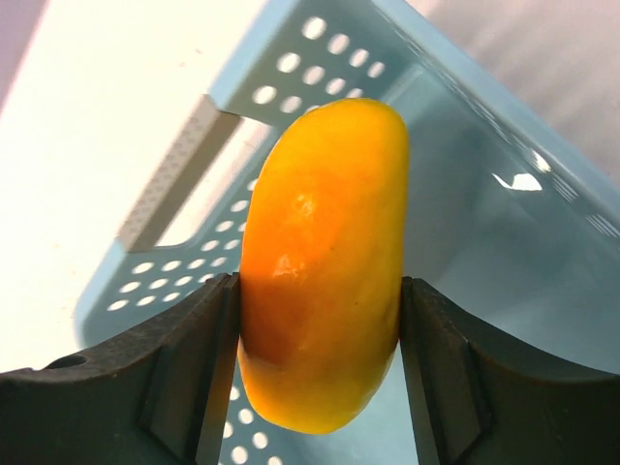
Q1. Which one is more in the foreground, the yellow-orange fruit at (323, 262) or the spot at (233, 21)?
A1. yellow-orange fruit at (323, 262)

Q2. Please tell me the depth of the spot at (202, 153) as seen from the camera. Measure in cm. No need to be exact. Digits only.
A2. 17

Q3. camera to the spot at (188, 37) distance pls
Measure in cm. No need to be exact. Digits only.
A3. 28

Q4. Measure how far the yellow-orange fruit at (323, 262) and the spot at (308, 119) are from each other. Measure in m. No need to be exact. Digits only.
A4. 0.05

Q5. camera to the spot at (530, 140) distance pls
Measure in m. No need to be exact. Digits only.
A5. 0.10

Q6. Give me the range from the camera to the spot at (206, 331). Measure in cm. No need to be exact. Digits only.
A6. 10

